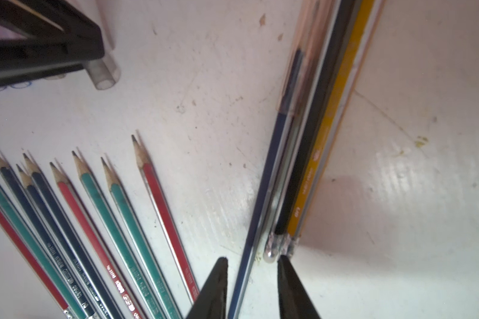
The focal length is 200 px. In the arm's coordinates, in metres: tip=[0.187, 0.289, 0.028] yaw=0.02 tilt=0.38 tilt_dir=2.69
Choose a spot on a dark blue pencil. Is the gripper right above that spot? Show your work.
Dark blue pencil: at (259, 206)
Where the gripper would land: (265, 245)
Offset right in the image ~ -0.004 m
Offset up in the image ~ 0.020 m
Image right, in the arm's axes = (cos(yaw), sin(yaw)) = (cos(0.02), sin(0.02)) = (1.000, 0.020)
Image up, in the arm's axes = (-sin(yaw), cos(yaw)) = (-0.020, 1.000)
Move = offset right * image right + offset up * image up = -0.004 * (1.000, 0.020) + 0.020 * (-0.020, 1.000) = (-0.004, 0.020) m
Goal = tip + move = (0.187, 0.289) + (-0.004, 0.020) = (0.183, 0.309) m
Distance to move = sqrt((-0.004)**2 + 0.020**2) = 0.02040 m
Lined up (within 0.02 m)? 0.02040 >= 0.02, so no
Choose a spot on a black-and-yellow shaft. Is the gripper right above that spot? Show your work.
Black-and-yellow shaft: at (316, 159)
Where the gripper would land: (265, 245)
Offset right in the image ~ 0.022 m
Offset up in the image ~ 0.048 m
Image right, in the arm's axes = (cos(yaw), sin(yaw)) = (cos(0.02), sin(0.02)) = (1.000, 0.020)
Image up, in the arm's axes = (-sin(yaw), cos(yaw)) = (-0.020, 1.000)
Move = offset right * image right + offset up * image up = 0.022 * (1.000, 0.020) + 0.048 * (-0.020, 1.000) = (0.021, 0.048) m
Goal = tip + move = (0.187, 0.289) + (0.021, 0.048) = (0.208, 0.337) m
Distance to move = sqrt(0.021**2 + 0.048**2) = 0.052 m
Lined up (within 0.02 m)? 0.052 >= 0.02, so no
